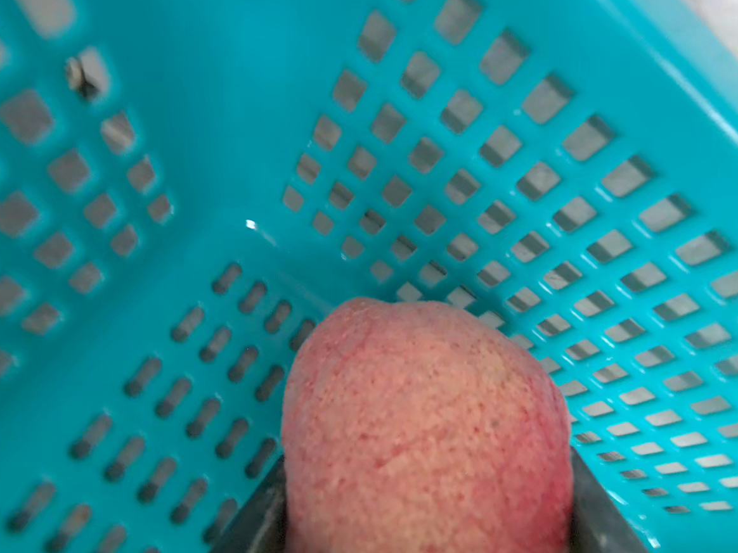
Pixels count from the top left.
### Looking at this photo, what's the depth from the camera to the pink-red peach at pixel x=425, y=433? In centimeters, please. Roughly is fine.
7

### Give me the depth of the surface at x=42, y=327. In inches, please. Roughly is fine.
4

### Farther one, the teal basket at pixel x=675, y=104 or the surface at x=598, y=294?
surface at x=598, y=294

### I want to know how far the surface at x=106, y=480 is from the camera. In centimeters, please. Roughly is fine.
11

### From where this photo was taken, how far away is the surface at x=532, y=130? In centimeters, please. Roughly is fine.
8

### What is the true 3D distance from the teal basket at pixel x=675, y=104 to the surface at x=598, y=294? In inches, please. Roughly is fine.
2

